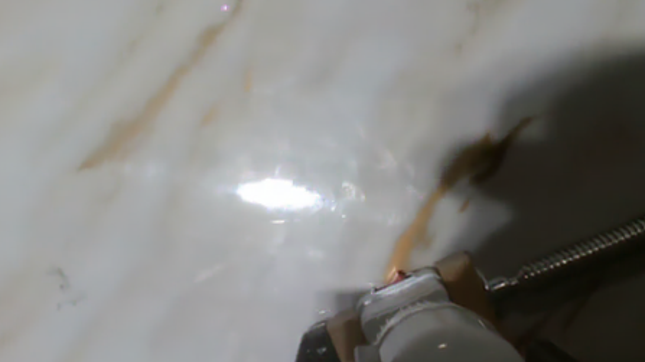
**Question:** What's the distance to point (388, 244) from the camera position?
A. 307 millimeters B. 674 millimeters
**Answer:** A. 307 millimeters

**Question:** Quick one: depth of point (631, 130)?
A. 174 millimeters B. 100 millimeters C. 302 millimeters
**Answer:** C. 302 millimeters

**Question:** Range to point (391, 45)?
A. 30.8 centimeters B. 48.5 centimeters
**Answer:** A. 30.8 centimeters

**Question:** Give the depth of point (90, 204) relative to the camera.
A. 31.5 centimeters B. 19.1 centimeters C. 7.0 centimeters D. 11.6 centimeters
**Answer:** A. 31.5 centimeters

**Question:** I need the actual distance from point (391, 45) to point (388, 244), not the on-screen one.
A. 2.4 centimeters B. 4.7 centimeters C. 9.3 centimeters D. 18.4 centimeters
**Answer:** C. 9.3 centimeters

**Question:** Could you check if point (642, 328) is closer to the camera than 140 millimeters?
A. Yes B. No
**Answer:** B. No

